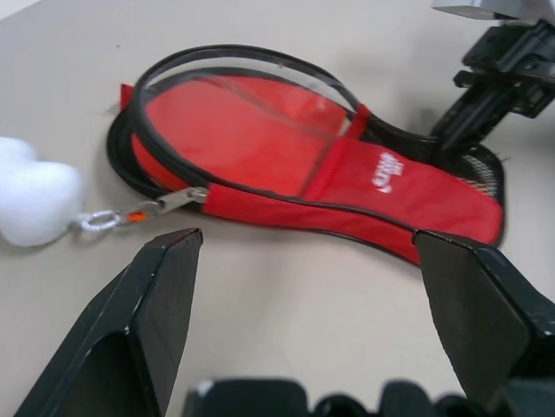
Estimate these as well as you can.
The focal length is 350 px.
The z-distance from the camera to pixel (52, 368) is 55 mm.
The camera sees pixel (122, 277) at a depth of 69 mm.
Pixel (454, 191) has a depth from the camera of 229 mm.
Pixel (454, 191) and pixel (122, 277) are 219 mm apart.
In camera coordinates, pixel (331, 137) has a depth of 266 mm.
